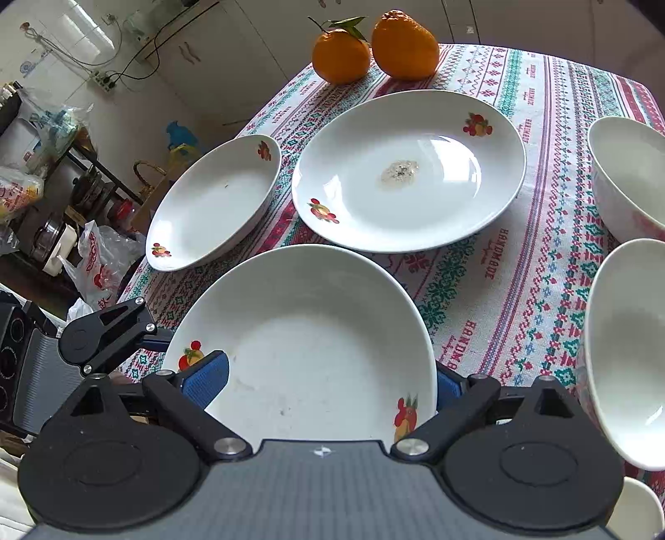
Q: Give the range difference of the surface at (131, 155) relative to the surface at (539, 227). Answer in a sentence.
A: With the surface at (539, 227) set to zero depth, the surface at (131, 155) sits at 125.3 centimetres.
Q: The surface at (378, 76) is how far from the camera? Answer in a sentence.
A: From the lens, the surface at (378, 76) is about 34.0 centimetres away.
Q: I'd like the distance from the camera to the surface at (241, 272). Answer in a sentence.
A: The camera sees the surface at (241, 272) at a depth of 18.0 centimetres.
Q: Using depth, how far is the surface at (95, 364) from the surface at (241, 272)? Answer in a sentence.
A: Between the surface at (95, 364) and the surface at (241, 272), the distance is 13.7 centimetres.
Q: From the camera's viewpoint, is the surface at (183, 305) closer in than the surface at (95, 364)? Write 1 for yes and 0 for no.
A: 0
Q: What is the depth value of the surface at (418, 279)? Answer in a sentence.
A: Relative to the camera, the surface at (418, 279) sits at a depth of 19.2 centimetres.
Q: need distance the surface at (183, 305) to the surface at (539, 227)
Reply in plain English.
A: Straight-line distance, the surface at (183, 305) to the surface at (539, 227): 30.7 centimetres.
